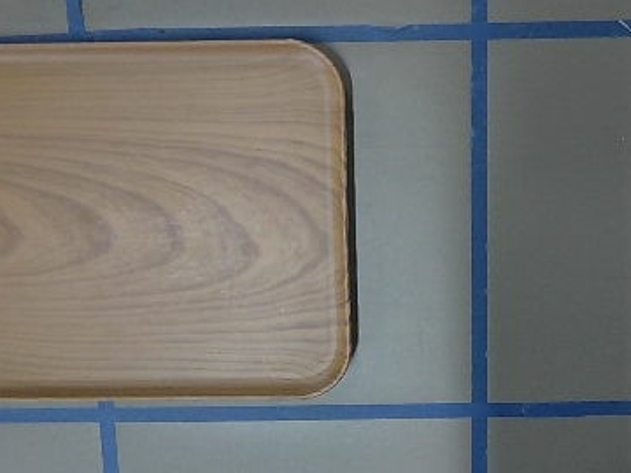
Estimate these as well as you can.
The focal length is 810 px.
Point (586,30) — depth? Round it. Tell me briefly.
Somewhere near 18 inches.
Tell me the distance from the viewpoint to point (269,417). Round it. Tell me briefly.
21 inches.
How far do you reckon point (276,314) is from point (169,177)? Round it. Tell me briefly.
4 inches
